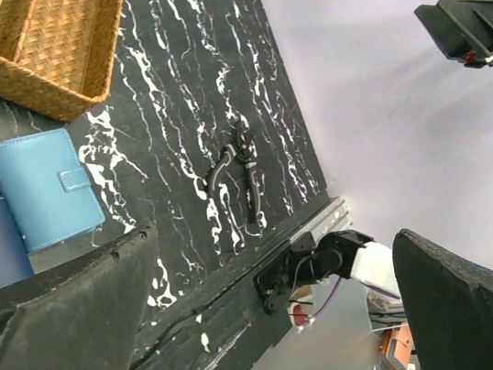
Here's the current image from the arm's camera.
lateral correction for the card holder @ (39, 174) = left
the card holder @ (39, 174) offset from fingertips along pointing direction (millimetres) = 164
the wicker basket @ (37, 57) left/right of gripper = left
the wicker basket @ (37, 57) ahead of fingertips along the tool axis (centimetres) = 29.3
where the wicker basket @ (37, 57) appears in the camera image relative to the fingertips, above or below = above
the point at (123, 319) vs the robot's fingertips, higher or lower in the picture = lower
